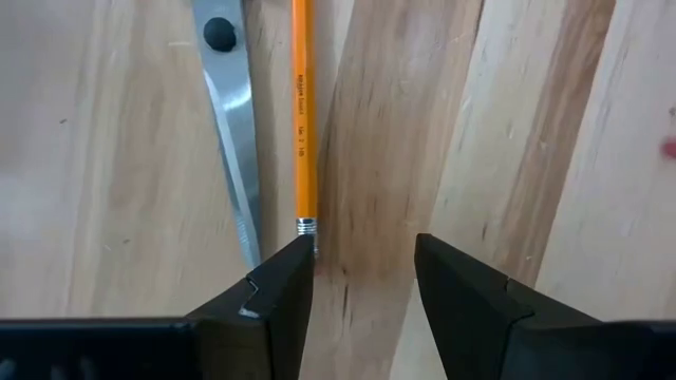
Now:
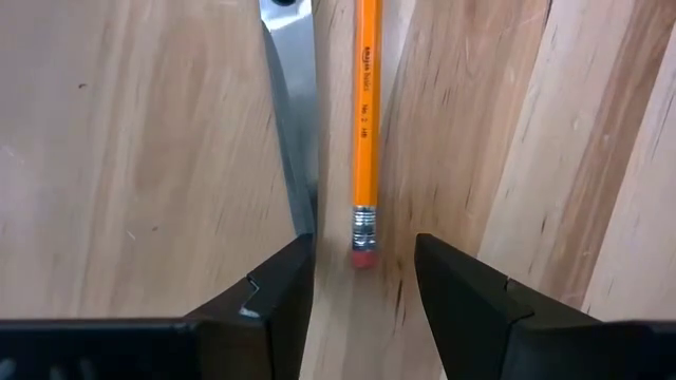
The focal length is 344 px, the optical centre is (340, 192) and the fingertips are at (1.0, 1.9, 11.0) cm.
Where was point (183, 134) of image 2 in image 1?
[147, 157]
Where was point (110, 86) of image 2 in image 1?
[85, 120]
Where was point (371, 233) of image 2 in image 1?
[314, 242]
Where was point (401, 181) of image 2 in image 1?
[342, 193]
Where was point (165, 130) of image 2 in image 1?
[132, 154]
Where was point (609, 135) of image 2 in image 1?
[547, 143]
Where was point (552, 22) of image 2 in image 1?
[482, 38]
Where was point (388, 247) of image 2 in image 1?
[332, 255]
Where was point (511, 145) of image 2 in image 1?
[448, 155]
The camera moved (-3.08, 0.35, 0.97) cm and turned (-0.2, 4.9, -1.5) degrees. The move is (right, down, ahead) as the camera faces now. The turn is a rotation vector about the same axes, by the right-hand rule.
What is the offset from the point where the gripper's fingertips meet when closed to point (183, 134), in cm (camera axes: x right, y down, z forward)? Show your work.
Match in image 1: (147, 157)
Lens distortion: small
Corrected for the turn = (147, 157) rotated by (0.2, -4.9, 1.5) degrees = (107, 148)
Parallax in x = 107 − 183 = -76 px
Pixels from centre = 107 − 340 = -233 px
Depth = (focal length × move right − pixels from centre × move ahead) / parallax = (344 × (-3.08) − (-233) × 0.97) / (-76) = (-1059.52 − (-226.01)) / (-76) = -833.51 / (-76) = 11.0 cm
Right of the camera = (x − centre x) × depth / focal length = (183 − 340) × 11.0 / 344 = -5.0 cm
Down from the camera = (y − centre y) × depth / focal length = (134 − 192) × 11.0 / 344 = -1.9 cm
From the fingertips = (right, down, depth) − fingertips = (-5.0, -1.9, 11.0) − (1.0, 1.9, 11.0) = (-6.0, -3.8, 0.0) cm
Between the fingers? no
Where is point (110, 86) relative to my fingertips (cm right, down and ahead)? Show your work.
Match in image 1: (85, 120)
Lens distortion: small
Corrected for the turn = (85, 120) rotated by (0.2, -4.9, 1.5) degrees = (38, 106)
Parallax in x = 38 − 110 = -72 px
Pixels from centre = 38 − 340 = -302 px
Depth = (focal length × move right − pixels from centre × move ahead) / parallax = (344 × (-3.08) − (-302) × 0.97) / (-72) = (-1059.52 − (-292.94)) / (-72) = -766.58 / (-72) = 10.6 cm
Right of the camera ≈ -7.2 cm
Down from the camera ≈ -3.4 cm
From the fingertips = (right, down, depth) − fingertips = (-7.2, -3.4, 10.6) − (1.0, 1.9, 11.0) = (-8.2, -5.3, -0.4) cm
Between the fingers? no
